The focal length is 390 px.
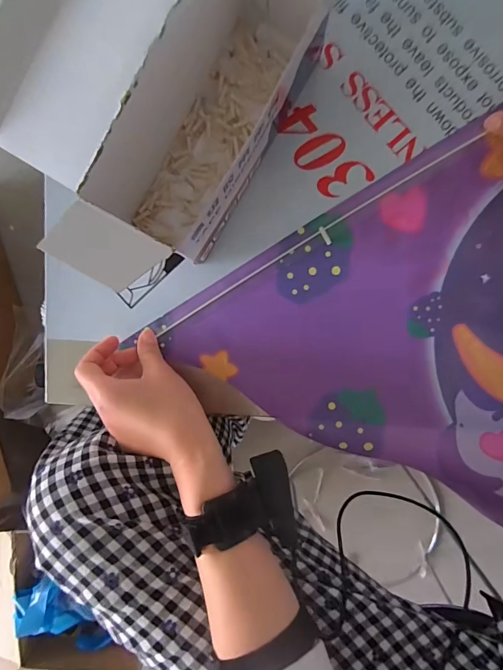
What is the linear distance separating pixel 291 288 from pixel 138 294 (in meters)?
0.15

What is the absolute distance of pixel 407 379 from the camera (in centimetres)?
35.9

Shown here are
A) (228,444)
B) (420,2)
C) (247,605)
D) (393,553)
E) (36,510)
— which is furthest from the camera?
(393,553)

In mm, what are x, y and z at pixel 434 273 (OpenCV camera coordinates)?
(166, -56, 351)

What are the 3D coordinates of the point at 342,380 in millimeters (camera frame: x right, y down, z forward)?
(86, 43, 364)

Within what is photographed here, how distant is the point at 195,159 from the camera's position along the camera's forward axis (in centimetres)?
34.9

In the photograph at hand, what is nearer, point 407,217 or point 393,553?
point 407,217

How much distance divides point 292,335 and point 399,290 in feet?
0.35

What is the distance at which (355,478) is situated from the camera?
2.785 ft

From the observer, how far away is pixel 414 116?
343mm

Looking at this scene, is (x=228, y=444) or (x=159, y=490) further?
(x=228, y=444)

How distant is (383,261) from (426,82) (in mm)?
159

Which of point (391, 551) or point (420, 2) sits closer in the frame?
point (420, 2)

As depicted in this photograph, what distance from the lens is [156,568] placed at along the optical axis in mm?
294

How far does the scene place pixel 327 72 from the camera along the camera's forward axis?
1.121 ft

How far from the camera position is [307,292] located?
357 mm

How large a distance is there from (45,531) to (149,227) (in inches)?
10.43

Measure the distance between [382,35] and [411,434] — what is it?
355 millimetres

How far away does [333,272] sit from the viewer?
0.35 meters

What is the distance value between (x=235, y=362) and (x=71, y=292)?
171 mm

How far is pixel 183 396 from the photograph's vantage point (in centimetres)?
30.3

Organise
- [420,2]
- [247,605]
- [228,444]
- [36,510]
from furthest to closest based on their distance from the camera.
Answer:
[228,444] > [420,2] > [36,510] > [247,605]

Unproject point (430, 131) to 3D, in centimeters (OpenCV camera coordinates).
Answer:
(15.7, -18.0, 34.2)
